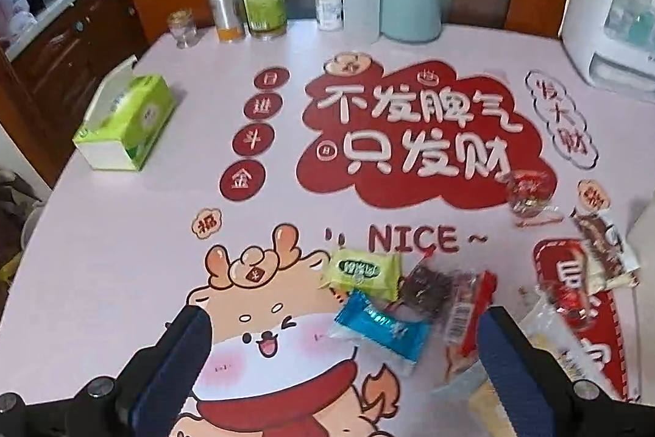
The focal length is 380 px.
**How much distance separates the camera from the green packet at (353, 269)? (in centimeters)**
Approximately 34.3 centimeters

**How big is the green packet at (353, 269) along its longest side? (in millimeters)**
Approximately 69 millimeters

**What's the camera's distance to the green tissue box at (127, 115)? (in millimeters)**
Approximately 417 millimeters

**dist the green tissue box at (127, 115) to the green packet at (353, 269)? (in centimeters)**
Approximately 34.5 centimeters

